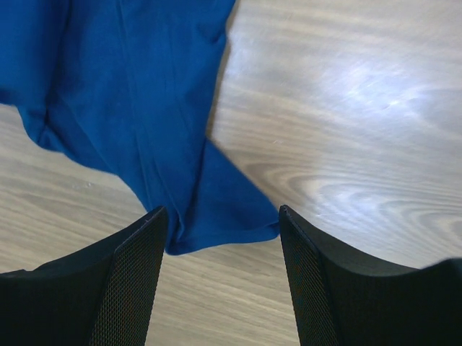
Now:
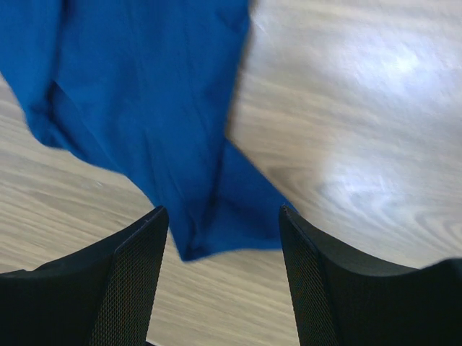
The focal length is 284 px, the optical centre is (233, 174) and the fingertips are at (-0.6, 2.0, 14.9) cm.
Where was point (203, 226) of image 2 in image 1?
[186, 221]
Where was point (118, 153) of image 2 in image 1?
[110, 152]
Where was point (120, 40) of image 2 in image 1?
[114, 50]
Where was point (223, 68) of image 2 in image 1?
[203, 75]
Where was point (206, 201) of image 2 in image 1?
[190, 197]
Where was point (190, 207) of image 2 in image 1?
[176, 203]
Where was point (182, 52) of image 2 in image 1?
[168, 62]
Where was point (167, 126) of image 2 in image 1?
[154, 127]
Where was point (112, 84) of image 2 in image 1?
[105, 89]
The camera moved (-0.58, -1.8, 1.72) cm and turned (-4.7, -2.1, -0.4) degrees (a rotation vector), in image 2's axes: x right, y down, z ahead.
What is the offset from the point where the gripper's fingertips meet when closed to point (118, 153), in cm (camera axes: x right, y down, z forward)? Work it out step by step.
In image 1: (110, 152)
Lens distortion: small
With the camera's turn undone = (110, 152) rotated by (4.7, 2.1, 0.4) degrees = (121, 128)
Shift in y = 128 - 153 = -25 px
Pixels from centre = 128 - 174 = -46 px
Depth = (focal length * move down - pixels from centre * move ahead) / shift = (284 * (-1.8) - (-46) * 1.72) / (-25) = (-511.2 - (-79.12)) / (-25) = -432.08 / (-25) = 17.3 cm
Right of the camera = (x - centre x) * depth / focal length = (118 - 233) * 17.3 / 284 = -7.0 cm
Down from the camera = (y - centre y) * depth / focal length = (153 - 174) * 17.3 / 284 = -1.3 cm
From the fingertips = (right, down, depth) - fingertips = (-7.0, -1.3, 17.3) - (-0.6, 2.0, 14.9) = (-6.4, -3.3, 2.4) cm
Between the fingers? no
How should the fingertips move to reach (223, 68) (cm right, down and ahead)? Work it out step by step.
In image 1: (203, 75)
Lens distortion: small
With the camera's turn undone = (203, 75) rotated by (4.7, 2.1, 0.4) degrees = (213, 48)
Shift in y = 48 - 68 = -20 px
Pixels from centre = 48 - 174 = -126 px
Depth = (focal length * move down - pixels from centre * move ahead) / shift = (284 * (-1.8) - (-126) * 1.72) / (-20) = (-511.2 - (-216.72)) / (-20) = -294.48 / (-20) = 14.7 cm
Right of the camera = (x - centre x) * depth / focal length = (223 - 233) * 14.7 / 284 = -0.5 cm
Down from the camera = (y - centre y) * depth / focal length = (68 - 174) * 14.7 / 284 = -5.5 cm
From the fingertips = (right, down, depth) - fingertips = (-0.5, -5.5, 14.7) - (-0.6, 2.0, 14.9) = (0.1, -7.5, -0.2) cm
Between the fingers? no
